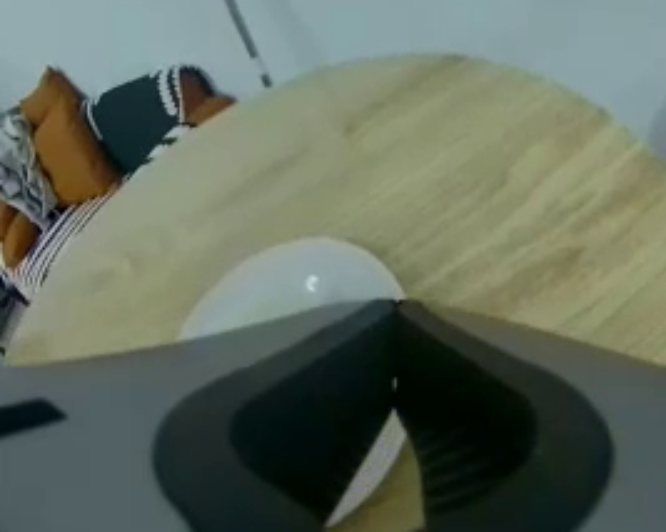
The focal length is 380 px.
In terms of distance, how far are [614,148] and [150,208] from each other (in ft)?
1.34

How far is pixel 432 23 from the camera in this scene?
55.9 centimetres

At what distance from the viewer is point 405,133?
0.26m

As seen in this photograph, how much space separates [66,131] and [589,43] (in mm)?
1596

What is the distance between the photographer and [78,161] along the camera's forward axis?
1256mm

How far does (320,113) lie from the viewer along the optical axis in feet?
1.08

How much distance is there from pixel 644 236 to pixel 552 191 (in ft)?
0.17

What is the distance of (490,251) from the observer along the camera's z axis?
182 mm

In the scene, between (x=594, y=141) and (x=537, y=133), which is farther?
(x=537, y=133)

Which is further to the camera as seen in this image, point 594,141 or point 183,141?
point 183,141

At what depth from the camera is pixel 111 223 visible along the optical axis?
1.360ft

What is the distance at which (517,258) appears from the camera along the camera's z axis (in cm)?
17.3

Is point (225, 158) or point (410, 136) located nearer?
point (410, 136)

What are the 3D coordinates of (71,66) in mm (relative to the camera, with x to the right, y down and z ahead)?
(-950, -599, 1096)

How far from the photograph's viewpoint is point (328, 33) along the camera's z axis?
65.7 cm

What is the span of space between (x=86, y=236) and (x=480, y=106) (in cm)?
45.1

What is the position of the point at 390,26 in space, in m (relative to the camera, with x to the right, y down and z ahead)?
(0.096, -0.437, 0.595)

